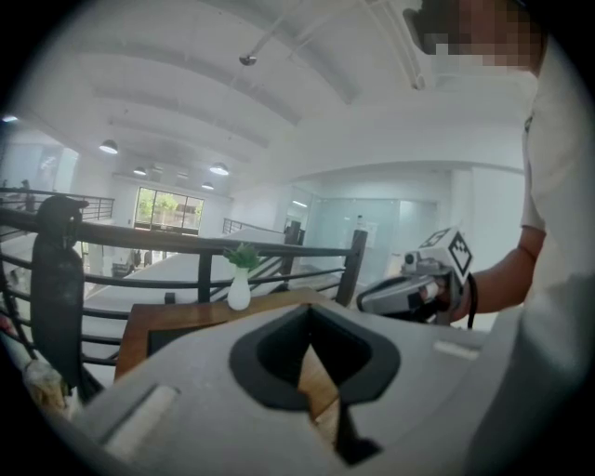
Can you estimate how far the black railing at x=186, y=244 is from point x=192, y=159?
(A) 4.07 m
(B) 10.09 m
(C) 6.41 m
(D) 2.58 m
C

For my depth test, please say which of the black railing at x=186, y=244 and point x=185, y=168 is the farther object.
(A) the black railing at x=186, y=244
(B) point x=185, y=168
B

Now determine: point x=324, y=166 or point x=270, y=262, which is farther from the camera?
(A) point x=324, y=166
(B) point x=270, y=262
B

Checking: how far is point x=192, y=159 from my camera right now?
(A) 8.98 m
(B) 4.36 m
B

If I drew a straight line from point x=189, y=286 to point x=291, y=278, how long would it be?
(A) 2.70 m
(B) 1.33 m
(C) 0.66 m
C

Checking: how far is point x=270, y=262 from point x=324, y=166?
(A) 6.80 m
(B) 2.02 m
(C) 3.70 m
B

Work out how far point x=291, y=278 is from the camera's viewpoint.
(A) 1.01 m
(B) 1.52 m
A

